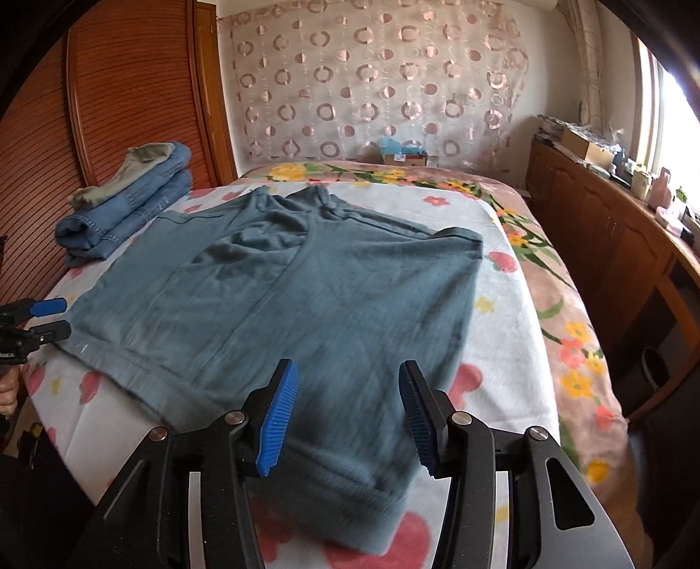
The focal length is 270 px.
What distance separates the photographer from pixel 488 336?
17.0 cm

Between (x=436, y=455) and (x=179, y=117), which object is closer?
(x=436, y=455)

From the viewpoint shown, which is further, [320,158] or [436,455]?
[320,158]

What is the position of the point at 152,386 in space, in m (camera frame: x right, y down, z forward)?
(-0.131, 0.057, 0.141)

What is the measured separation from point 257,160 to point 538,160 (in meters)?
2.20

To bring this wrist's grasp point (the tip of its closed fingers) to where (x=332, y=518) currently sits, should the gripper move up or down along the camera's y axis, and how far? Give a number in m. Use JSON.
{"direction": "down", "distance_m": 0.060}

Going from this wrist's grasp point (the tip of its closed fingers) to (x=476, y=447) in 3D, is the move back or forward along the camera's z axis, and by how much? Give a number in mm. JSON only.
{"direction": "back", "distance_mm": 67}

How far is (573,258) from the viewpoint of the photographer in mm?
1114

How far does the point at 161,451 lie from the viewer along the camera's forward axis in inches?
2.22

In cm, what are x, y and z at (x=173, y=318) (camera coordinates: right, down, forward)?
(-14.3, 1.5, 18.8)

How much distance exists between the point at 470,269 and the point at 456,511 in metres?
0.20

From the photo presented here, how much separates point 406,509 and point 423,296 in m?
0.14

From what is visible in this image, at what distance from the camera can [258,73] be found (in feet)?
4.77

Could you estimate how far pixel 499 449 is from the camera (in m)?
0.07

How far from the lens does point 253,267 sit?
0.23 metres

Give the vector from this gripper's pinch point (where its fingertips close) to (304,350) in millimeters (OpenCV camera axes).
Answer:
(-29, -6, 37)

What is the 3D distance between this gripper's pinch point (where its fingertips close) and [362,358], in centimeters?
3.1

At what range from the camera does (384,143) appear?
1.73 m

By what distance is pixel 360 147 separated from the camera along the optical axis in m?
1.81

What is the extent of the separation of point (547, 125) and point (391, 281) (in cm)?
206.0

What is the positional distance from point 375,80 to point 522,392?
6.685 feet

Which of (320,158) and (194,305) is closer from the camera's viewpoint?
(194,305)

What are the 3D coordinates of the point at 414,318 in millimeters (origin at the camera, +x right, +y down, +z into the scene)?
(44, 12, 181)

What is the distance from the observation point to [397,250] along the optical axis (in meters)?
0.24

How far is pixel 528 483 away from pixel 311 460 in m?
0.10

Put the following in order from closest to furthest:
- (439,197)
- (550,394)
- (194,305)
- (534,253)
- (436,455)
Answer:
(436,455) < (550,394) < (194,305) < (439,197) < (534,253)

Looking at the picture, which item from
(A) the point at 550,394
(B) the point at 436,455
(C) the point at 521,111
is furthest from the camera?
(C) the point at 521,111
